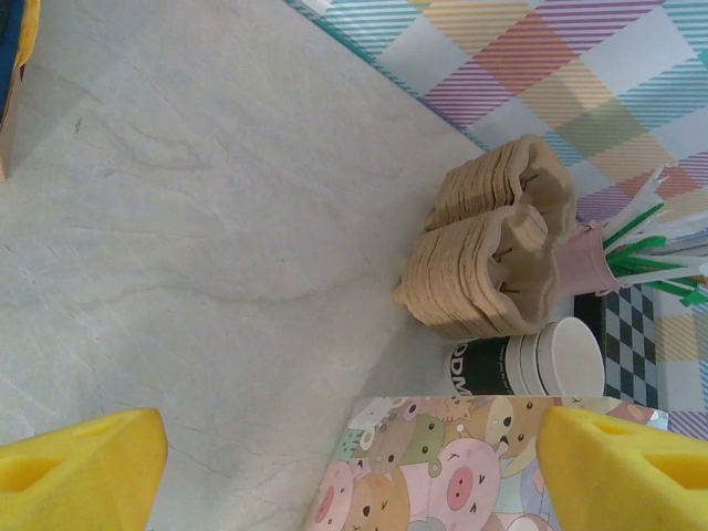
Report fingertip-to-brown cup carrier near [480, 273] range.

294 millimetres

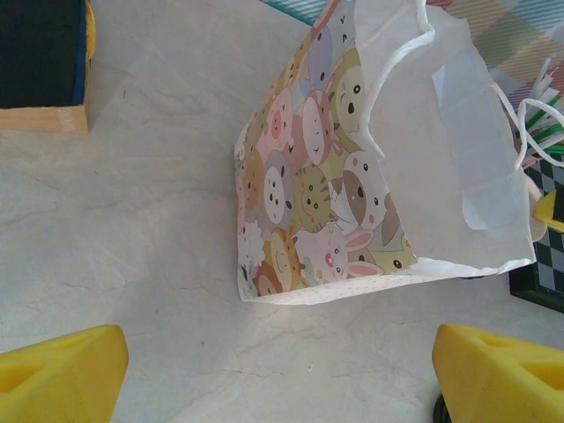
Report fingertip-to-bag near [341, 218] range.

146 millimetres

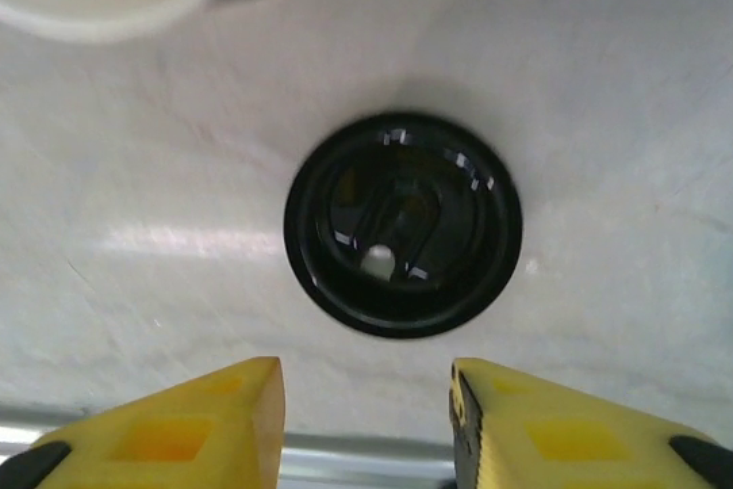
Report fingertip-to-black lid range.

127 millimetres

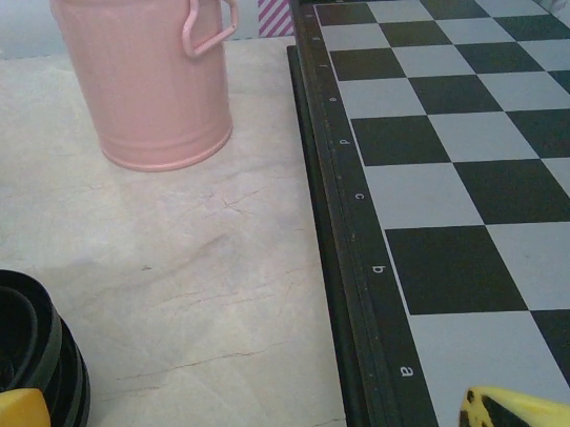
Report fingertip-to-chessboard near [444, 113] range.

192 millimetres

